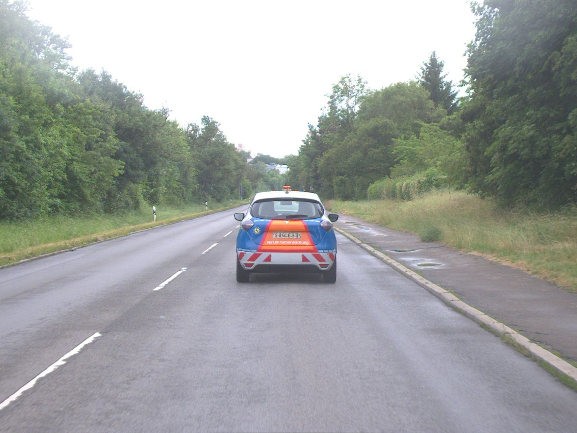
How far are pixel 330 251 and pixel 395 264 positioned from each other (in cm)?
667

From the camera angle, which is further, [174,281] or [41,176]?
[41,176]

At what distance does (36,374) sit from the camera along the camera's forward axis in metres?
10.3

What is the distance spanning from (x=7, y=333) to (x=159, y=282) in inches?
276

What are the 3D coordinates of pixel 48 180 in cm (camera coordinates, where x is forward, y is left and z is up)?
(5334, 1036, 155)

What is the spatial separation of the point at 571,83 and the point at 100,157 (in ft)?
109

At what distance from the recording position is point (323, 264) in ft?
65.0

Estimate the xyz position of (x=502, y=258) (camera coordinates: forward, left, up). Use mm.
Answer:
(25448, -4417, -853)

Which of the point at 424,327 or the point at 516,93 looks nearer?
the point at 424,327

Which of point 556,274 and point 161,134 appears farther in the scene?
point 161,134

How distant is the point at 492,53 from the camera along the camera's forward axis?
3635cm

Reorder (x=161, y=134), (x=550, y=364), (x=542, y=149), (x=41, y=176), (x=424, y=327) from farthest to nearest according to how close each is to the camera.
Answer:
(x=161, y=134) → (x=41, y=176) → (x=542, y=149) → (x=424, y=327) → (x=550, y=364)

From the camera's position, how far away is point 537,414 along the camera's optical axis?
8631 mm

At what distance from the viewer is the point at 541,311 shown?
15.5 m

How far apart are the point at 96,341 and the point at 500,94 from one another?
108 feet

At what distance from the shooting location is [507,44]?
3639 centimetres

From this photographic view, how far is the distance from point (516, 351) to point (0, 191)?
1455 inches

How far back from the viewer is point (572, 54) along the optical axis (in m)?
33.8

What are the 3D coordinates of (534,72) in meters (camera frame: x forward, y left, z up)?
(34.43, -6.85, 3.98)

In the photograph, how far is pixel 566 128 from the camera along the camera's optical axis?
34.5m

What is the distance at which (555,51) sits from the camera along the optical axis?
1310 inches

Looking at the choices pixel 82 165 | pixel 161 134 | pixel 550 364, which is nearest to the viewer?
pixel 550 364

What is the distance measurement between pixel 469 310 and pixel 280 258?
4.34 metres
